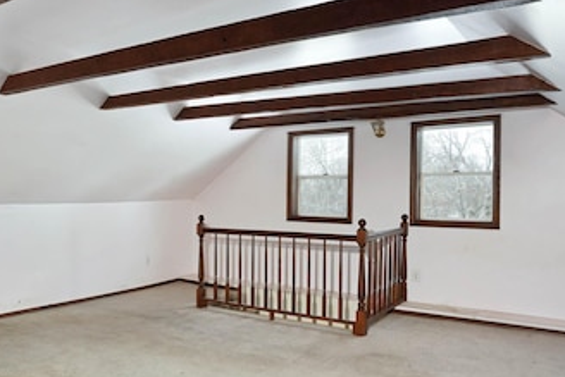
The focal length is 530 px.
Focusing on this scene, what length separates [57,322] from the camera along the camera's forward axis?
4982mm

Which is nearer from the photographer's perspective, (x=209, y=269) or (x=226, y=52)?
(x=226, y=52)

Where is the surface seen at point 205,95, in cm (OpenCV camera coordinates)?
(-65, -76, 431)

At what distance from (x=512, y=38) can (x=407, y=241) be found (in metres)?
3.24

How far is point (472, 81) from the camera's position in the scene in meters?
4.70

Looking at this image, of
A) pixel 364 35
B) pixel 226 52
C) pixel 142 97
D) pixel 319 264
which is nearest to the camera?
pixel 226 52

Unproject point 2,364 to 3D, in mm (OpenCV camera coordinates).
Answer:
(-2147, 1350, 3715)

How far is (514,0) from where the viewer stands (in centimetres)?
223

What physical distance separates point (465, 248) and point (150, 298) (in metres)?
3.62

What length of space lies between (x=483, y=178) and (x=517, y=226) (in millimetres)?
592

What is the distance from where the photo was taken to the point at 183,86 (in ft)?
14.3

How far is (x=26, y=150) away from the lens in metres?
4.56

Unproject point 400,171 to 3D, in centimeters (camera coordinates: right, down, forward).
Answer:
(129, -19, 628)

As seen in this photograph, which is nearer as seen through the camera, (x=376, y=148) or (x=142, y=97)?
(x=142, y=97)

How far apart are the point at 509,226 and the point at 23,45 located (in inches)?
191

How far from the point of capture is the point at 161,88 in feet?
14.9

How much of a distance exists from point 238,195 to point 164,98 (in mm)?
3216

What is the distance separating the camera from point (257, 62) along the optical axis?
4322 mm

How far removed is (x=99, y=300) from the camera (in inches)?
240

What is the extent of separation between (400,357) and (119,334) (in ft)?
8.04

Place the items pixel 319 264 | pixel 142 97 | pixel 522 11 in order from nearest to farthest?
pixel 522 11, pixel 142 97, pixel 319 264

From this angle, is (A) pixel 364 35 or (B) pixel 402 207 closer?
(A) pixel 364 35

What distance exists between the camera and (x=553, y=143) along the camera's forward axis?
18.3 ft
